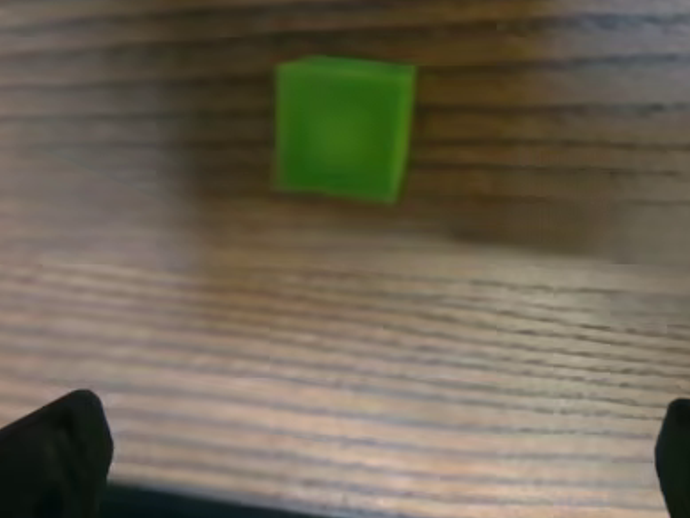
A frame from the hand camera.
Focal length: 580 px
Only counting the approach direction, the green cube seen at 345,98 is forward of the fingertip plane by 4.5 cm.
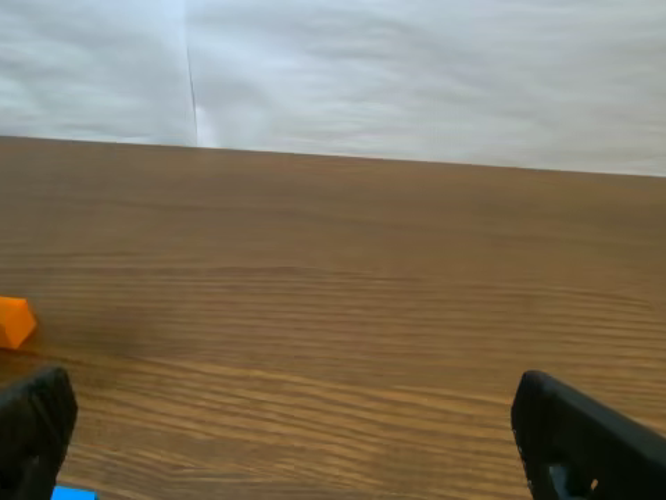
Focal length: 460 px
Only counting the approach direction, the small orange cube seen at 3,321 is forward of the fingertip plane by 18.1 cm.
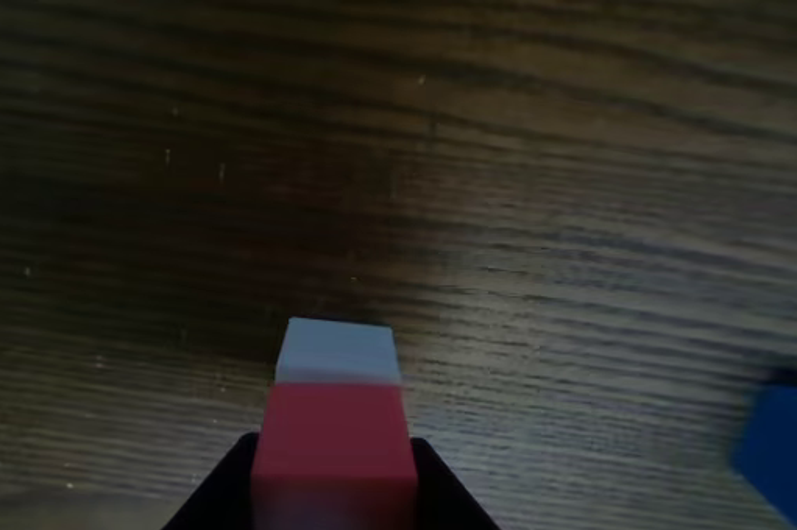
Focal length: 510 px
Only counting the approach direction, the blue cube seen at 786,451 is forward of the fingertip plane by 2.6 cm.
